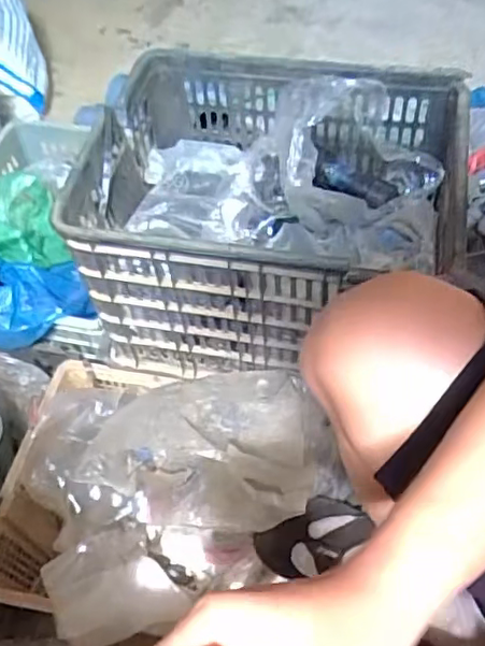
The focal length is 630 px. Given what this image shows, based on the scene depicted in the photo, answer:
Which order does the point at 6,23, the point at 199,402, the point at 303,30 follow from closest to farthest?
the point at 199,402, the point at 6,23, the point at 303,30

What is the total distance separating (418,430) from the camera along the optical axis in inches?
15.01

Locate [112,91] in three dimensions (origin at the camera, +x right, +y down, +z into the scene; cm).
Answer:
(-30.0, -52.8, 150.9)

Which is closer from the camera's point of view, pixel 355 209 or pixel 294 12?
pixel 355 209

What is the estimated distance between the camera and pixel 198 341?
82.0 cm

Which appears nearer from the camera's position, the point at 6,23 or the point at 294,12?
the point at 6,23

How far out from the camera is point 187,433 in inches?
28.49

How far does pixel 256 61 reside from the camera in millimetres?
850

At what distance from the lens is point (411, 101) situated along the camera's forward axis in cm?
86.0

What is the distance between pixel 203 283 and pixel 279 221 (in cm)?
14.8

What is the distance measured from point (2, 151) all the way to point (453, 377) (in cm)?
109.9

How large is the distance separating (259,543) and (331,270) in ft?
1.080

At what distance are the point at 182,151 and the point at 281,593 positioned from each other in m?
0.812

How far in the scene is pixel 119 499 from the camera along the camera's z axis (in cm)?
86.1

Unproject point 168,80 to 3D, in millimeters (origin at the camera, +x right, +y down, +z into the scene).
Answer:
(-103, -337, 915)

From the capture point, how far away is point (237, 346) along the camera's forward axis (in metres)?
0.804

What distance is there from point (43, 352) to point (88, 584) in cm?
45.6

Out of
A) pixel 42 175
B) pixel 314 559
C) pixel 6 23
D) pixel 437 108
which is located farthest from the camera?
pixel 6 23

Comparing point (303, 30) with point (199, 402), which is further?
point (303, 30)

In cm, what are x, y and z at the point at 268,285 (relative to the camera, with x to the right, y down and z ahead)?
(2.8, -3.9, 69.2)

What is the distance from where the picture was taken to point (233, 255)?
2.172 feet

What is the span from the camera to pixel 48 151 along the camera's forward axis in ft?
4.314

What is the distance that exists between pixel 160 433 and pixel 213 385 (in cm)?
10.6
